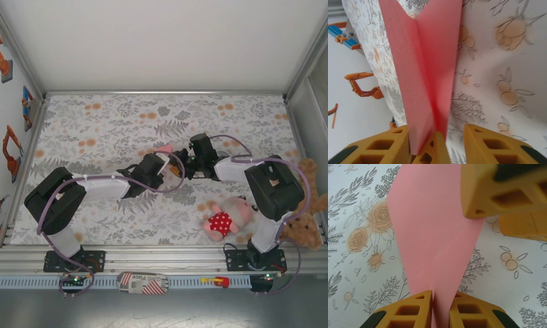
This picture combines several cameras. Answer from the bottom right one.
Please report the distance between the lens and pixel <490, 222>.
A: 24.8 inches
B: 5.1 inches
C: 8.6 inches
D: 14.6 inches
B: 5.1 inches
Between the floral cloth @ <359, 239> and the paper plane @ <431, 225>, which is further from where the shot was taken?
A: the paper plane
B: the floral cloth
B: the floral cloth
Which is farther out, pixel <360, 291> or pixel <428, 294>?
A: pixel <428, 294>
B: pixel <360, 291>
B: pixel <360, 291>
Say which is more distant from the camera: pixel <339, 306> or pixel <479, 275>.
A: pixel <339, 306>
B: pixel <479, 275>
A: pixel <339, 306>
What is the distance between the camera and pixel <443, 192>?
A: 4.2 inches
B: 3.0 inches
A: 4.2 inches
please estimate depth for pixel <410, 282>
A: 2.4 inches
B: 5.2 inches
B: 5.2 inches
